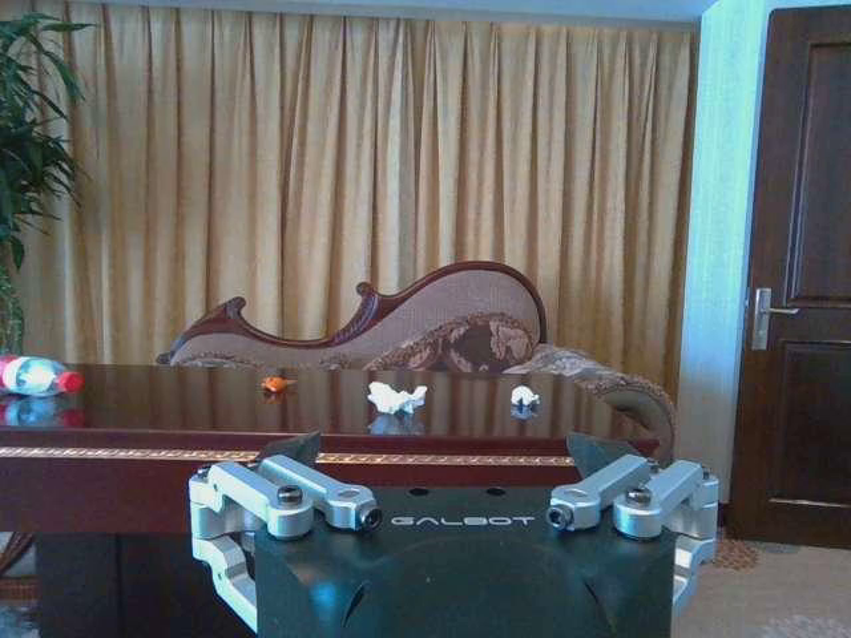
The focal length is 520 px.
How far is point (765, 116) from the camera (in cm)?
192.5
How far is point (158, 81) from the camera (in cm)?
268.7
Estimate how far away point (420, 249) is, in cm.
286.1
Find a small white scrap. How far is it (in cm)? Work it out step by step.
Pixel: (391, 402)
Edges: (367, 396), (423, 401)
Size in pixels = sqrt((423 - 367)^2 + (401 - 396)^2) = 56 px
Physical size: about 8.6 cm
Distance from the camera = focal length * physical size / size in pixels = 520 * 8.6 / 56 = 79.9 cm
